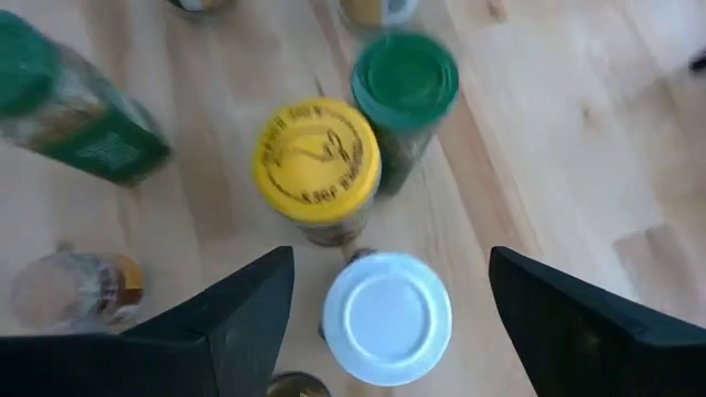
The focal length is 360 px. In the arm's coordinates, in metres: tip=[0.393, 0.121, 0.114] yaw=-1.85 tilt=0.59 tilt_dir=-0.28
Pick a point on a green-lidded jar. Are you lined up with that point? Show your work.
Green-lidded jar: pixel (405, 71)
Spot straight below the gripper: (389, 265)
Offset right in the picture ≈ 0.008 m
Offset up in the picture ≈ 0.077 m
Picture right, in the arm's axes = (cos(yaw), sin(yaw)) = (cos(-1.85), sin(-1.85)) = (-0.276, -0.961)
Picture up, in the arm's axes = (-sin(yaw), cos(yaw)) = (0.961, -0.276)
Move = offset right × picture right + offset up × picture up = 0.008 × (-0.276, -0.961) + 0.077 × (0.961, -0.276) = (0.072, -0.029) m
New position = tip + move = (0.393, 0.121) + (0.072, -0.029) = (0.465, 0.092) m
Length of the move = √(0.072² + (-0.029)²) = 0.078 m
Lined up (within 0.02 m)? 0.078 ≥ 0.02, so no
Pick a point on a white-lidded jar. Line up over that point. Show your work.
White-lidded jar: pixel (386, 323)
Spot straight below the gripper: (389, 265)
Offset right in the picture ≈ -0.001 m
Offset up in the picture ≈ -0.020 m
Picture right, in the arm's axes = (cos(yaw), sin(yaw)) = (cos(-1.85), sin(-1.85)) = (-0.276, -0.961)
Picture up, in the arm's axes = (-sin(yaw), cos(yaw)) = (0.961, -0.276)
Move = offset right × picture right + offset up × picture up = -0.001 × (-0.276, -0.961) + (-0.020) × (0.961, -0.276) = (-0.019, 0.006) m
New position = tip + move = (0.393, 0.121) + (-0.019, 0.006) = (0.374, 0.127) m
Length of the move = √((-0.019)² + 0.006²) = 0.01992 m
Lined up already (within 0.02 m)? 0.01992 < 0.02, so yes
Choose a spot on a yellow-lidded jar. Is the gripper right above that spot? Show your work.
Yellow-lidded jar: pixel (317, 152)
Spot straight below the gripper: (389, 265)
Offset right in the picture ≈ -0.026 m
Offset up in the picture ≈ 0.041 m
Picture right, in the arm's axes = (cos(yaw), sin(yaw)) = (cos(-1.85), sin(-1.85)) = (-0.276, -0.961)
Picture up, in the arm's axes = (-sin(yaw), cos(yaw)) = (0.961, -0.276)
Move = offset right × picture right + offset up × picture up = -0.026 × (-0.276, -0.961) + 0.041 × (0.961, -0.276) = (0.047, 0.014) m
New position = tip + move = (0.393, 0.121) + (0.047, 0.014) = (0.440, 0.135) m
Length of the move = √(0.047² + 0.014²) = 0.049 m
Lined up (within 0.02 m)? 0.049 ≥ 0.02, so no
